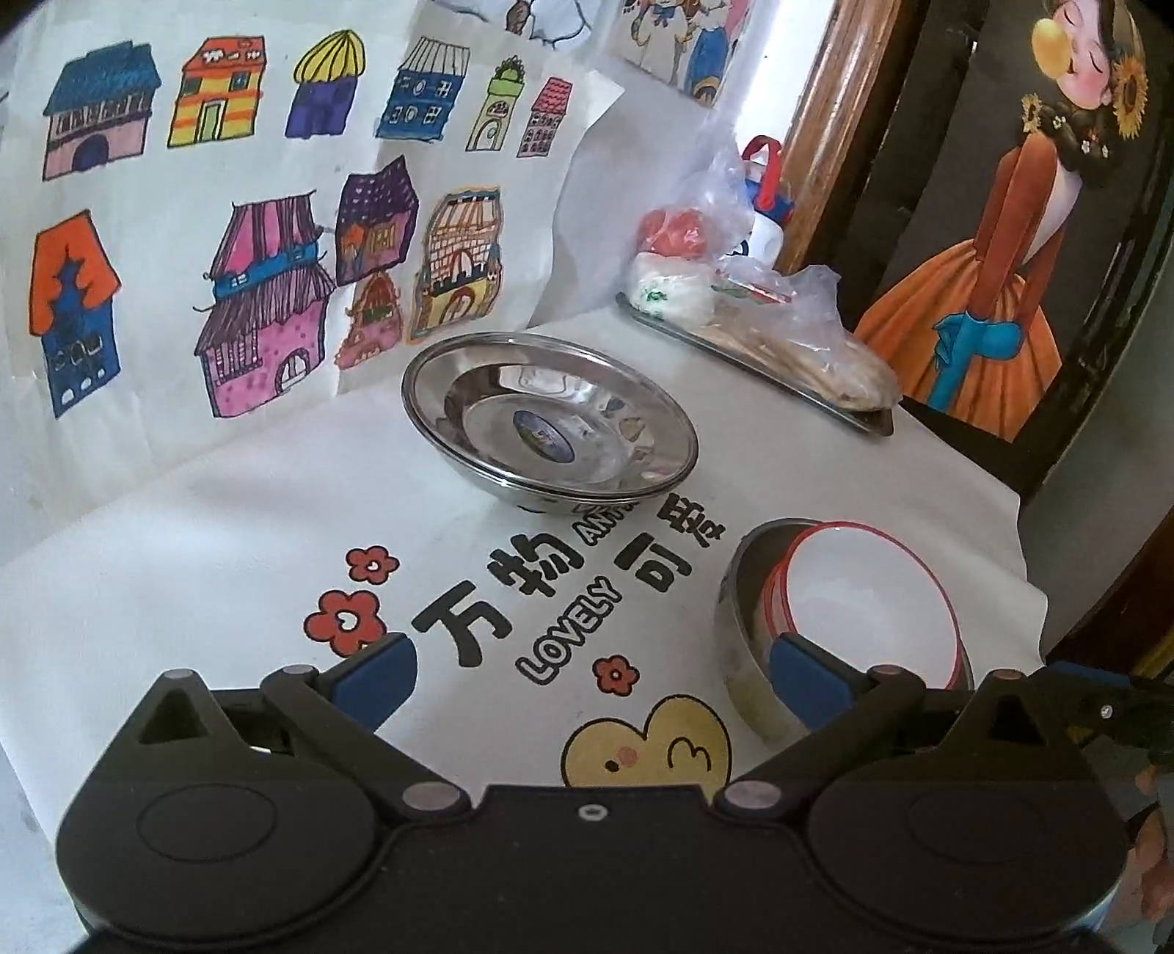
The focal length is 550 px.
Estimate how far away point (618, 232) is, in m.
0.487
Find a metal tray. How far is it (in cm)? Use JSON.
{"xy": [874, 422], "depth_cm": 48.4}
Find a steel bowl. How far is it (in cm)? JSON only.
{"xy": [552, 425], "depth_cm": 32.3}
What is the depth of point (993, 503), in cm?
48.3
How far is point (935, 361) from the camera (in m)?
0.903
